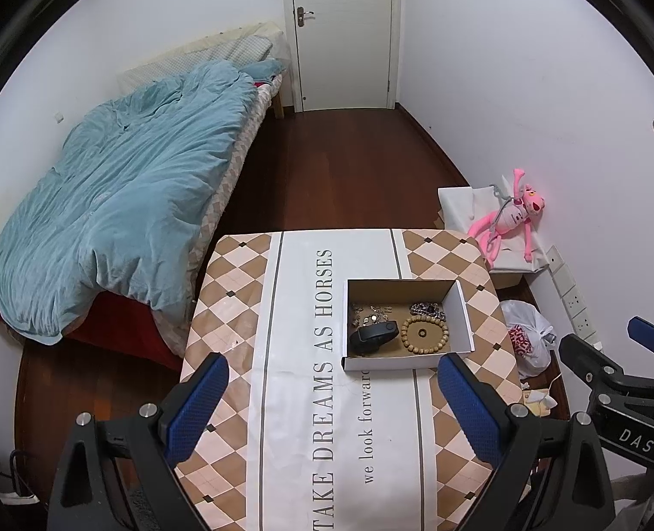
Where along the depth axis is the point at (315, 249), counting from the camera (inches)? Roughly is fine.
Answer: roughly 20 inches
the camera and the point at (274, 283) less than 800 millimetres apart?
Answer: yes
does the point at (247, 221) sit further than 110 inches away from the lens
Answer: no
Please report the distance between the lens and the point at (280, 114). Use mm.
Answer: roughly 2044 millimetres
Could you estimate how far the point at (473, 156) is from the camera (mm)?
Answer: roughly 1144 millimetres
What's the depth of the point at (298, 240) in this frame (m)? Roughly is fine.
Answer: roughly 0.53 metres
